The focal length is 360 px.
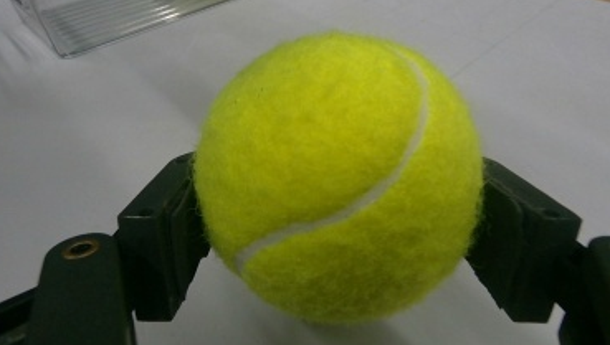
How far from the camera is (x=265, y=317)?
0.124 meters

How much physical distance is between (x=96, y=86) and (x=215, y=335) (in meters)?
0.176

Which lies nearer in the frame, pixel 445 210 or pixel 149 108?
pixel 445 210

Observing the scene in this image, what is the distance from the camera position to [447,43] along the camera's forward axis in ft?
0.852

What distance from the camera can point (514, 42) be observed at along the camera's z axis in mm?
263

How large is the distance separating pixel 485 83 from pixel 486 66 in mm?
21

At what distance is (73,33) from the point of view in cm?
26.5

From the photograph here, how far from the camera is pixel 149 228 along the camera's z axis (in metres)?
0.065

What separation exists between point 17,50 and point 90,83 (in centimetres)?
7.9

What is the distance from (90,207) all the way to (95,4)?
0.234 meters

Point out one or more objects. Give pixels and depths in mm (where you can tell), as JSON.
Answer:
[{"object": "clear plastic tray", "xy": [139, 4]}, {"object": "yellow tennis ball", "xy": [339, 175], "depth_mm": 49}]

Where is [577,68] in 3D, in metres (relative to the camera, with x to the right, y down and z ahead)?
(0.181, -0.069, 0.238)

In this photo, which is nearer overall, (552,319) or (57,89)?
(552,319)

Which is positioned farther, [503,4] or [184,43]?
[503,4]

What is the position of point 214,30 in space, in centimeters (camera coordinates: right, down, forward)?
(-7.0, -10.9, 27.3)

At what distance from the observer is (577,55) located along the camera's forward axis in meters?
0.249

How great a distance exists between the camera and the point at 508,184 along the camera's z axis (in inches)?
3.07

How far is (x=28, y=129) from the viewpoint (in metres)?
0.189
